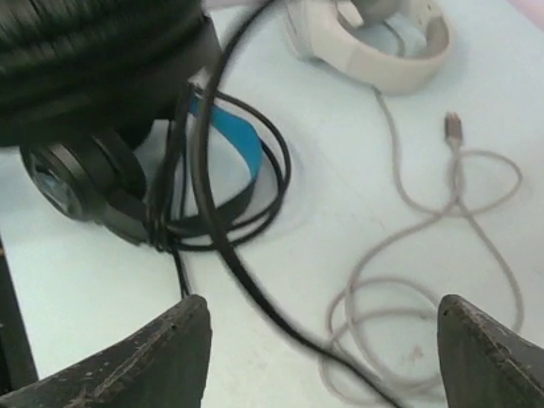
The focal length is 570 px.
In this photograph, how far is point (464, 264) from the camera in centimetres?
50.1

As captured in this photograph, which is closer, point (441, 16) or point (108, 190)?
point (108, 190)

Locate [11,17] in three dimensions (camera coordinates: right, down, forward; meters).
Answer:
(-0.049, -0.035, 0.114)

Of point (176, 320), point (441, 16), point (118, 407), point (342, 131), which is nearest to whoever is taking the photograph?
point (118, 407)

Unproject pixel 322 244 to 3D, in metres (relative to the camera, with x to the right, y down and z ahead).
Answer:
(0.046, 0.037, 0.508)

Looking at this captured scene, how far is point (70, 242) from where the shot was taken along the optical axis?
496 mm

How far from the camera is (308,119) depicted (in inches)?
24.10

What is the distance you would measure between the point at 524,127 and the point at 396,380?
35.7 cm

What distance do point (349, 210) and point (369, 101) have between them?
0.16m

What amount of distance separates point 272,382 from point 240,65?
0.38 metres

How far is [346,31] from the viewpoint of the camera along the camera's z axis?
1.974 feet

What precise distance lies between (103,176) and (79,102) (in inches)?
13.48

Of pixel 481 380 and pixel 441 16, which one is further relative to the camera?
pixel 441 16

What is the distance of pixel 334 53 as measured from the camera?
2.005 ft

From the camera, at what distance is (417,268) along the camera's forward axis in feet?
1.63

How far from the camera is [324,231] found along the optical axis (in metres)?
0.52

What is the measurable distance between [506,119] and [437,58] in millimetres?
107

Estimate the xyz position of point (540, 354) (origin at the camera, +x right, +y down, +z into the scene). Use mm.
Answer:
(48, 27, 95)

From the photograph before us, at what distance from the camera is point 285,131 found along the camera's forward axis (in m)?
0.60

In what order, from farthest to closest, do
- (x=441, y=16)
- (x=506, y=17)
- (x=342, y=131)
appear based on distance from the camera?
(x=506, y=17)
(x=441, y=16)
(x=342, y=131)

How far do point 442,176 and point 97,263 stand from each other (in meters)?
0.34

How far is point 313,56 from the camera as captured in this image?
0.64 metres

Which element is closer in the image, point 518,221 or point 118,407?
point 118,407
